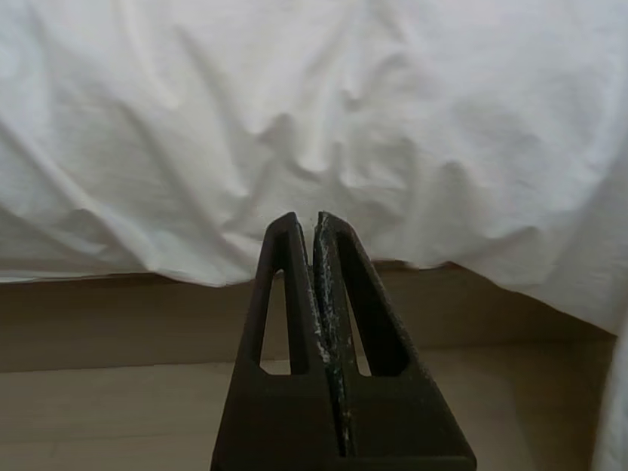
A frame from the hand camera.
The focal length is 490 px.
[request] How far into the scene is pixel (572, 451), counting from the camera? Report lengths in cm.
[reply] 74.7
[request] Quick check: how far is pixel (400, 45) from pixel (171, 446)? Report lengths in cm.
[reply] 66.1
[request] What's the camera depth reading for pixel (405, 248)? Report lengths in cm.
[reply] 44.0
